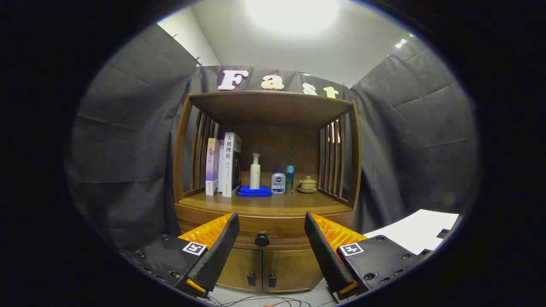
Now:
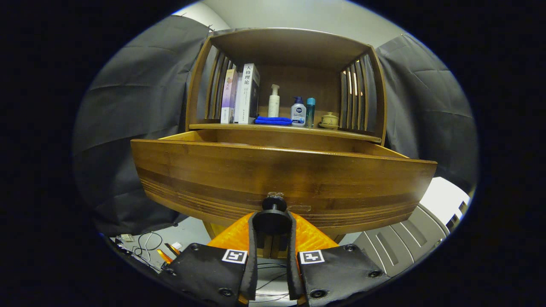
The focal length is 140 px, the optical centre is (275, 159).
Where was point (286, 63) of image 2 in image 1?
[266, 123]
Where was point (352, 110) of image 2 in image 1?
[330, 171]
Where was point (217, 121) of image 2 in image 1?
[203, 191]
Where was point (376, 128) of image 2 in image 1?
[351, 199]
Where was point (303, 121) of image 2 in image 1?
[282, 189]
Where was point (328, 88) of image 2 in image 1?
[307, 147]
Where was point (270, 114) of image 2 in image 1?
[252, 184]
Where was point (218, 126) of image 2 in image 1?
[206, 208]
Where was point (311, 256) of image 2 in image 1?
on the gripper
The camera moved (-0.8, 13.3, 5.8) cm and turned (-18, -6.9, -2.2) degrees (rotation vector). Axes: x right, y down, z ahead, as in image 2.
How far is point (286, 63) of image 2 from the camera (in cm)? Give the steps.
Match in image 1: (266, 123)
Lens distortion: too large to triangulate
Estimated depth ≈ 52.2 cm
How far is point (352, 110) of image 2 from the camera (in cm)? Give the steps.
Match in image 1: (330, 171)
Lens distortion: too large to triangulate
Estimated depth ≈ 45.6 cm
